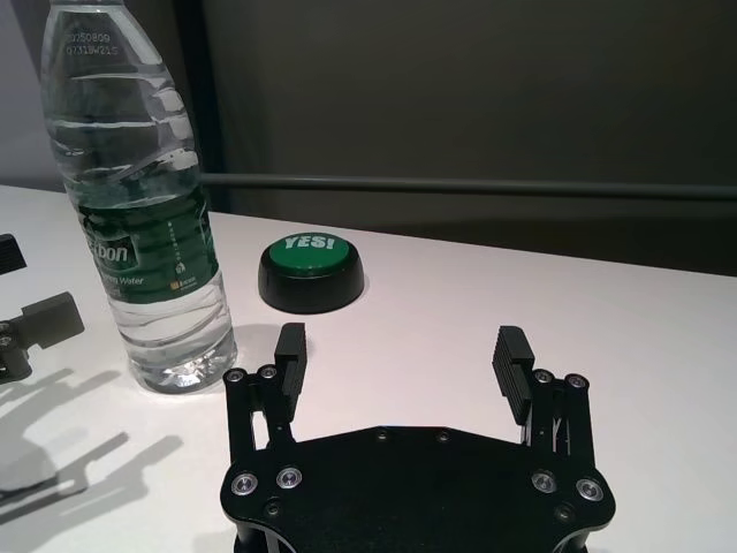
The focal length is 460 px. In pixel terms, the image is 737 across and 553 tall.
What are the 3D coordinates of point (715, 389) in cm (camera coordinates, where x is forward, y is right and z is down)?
(24.9, 19.1, 6.0)

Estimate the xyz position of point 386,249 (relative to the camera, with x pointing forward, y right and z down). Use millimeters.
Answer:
(408, 13, -29)

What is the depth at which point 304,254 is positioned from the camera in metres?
0.331

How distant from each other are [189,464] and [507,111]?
2.262 ft

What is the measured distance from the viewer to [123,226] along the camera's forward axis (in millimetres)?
207

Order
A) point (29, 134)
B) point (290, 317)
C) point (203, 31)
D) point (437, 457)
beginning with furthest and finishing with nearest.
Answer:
1. point (203, 31)
2. point (29, 134)
3. point (290, 317)
4. point (437, 457)

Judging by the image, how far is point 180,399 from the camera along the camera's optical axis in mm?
254

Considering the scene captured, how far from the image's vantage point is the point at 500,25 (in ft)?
2.166

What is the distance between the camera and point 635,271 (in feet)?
1.188

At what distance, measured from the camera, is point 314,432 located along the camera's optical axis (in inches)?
9.09

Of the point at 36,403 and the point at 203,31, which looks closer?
the point at 36,403

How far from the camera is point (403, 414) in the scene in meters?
0.240

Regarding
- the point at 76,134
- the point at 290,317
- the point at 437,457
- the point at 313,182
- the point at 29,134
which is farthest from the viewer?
the point at 313,182

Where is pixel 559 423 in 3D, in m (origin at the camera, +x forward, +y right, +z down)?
(0.132, 0.055, 0.041)

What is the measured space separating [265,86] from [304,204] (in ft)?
0.708

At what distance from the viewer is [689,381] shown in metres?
0.255

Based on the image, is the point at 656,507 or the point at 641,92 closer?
the point at 656,507

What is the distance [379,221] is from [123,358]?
62.5cm

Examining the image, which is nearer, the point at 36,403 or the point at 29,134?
the point at 36,403

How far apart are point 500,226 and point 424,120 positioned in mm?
234

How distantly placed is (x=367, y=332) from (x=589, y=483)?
8.29 inches

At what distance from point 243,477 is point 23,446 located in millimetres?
198

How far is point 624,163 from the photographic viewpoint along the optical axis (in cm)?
72.6
